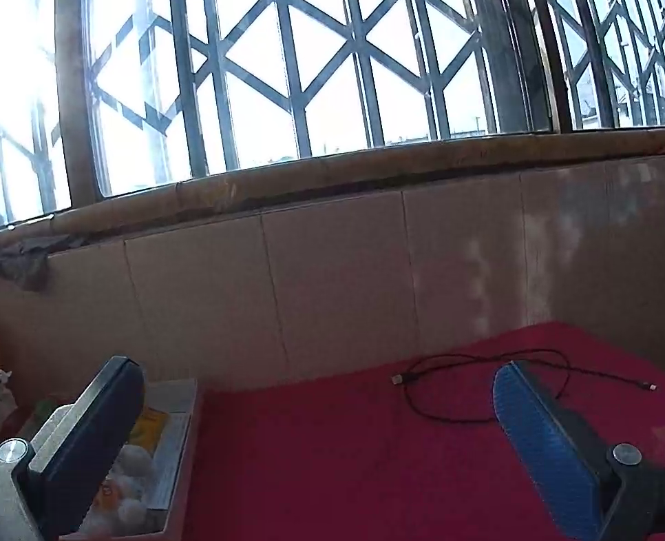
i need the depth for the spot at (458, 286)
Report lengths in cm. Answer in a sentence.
Measured from the camera, the spot at (458, 286) is 62.4 cm away.
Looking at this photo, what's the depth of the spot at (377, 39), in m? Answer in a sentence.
The spot at (377, 39) appears at a camera distance of 0.751 m.
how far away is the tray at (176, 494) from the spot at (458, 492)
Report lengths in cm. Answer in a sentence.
The Euclidean distance from the spot at (458, 492) to the tray at (176, 494) measures 26.3 cm.
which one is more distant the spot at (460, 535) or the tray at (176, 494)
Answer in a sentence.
Ranking the spot at (460, 535) and the tray at (176, 494) by depth, the farther comes out as the tray at (176, 494).
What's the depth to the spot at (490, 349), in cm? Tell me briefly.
The depth of the spot at (490, 349) is 59.7 cm.
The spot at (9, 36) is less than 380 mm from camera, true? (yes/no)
No
